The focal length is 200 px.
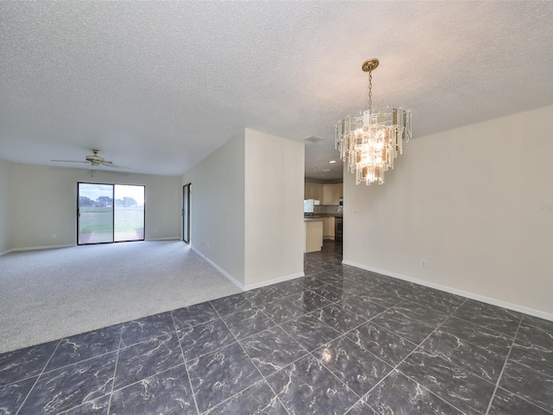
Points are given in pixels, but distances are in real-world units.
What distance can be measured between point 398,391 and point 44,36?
3556mm

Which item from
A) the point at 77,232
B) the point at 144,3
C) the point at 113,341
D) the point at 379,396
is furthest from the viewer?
the point at 77,232

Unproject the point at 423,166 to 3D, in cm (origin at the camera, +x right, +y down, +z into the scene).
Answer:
(239, -68, 349)

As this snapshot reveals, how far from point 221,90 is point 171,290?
286cm

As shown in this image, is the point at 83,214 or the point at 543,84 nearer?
the point at 543,84

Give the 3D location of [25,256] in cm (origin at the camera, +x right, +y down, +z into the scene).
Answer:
(-626, 122, 460)

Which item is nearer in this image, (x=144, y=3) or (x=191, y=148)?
(x=144, y=3)

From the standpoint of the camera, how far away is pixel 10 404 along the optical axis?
119 centimetres

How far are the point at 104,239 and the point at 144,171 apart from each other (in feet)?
8.81

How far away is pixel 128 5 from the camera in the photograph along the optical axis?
116 cm

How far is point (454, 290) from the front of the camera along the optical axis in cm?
317

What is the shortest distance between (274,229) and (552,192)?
3.40m

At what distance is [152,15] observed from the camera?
4.02 ft

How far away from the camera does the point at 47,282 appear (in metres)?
3.12

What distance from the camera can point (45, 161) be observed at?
197 inches

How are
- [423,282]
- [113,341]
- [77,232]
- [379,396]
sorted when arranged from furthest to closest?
[77,232], [423,282], [113,341], [379,396]

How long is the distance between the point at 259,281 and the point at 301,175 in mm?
2004

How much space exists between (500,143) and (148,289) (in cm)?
533

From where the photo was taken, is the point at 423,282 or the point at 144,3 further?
the point at 423,282

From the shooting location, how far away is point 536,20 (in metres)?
1.40

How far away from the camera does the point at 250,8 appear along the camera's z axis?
1221 millimetres

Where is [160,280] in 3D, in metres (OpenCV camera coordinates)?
(-2.06, 1.27, 3.39)

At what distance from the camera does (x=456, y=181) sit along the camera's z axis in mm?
3175
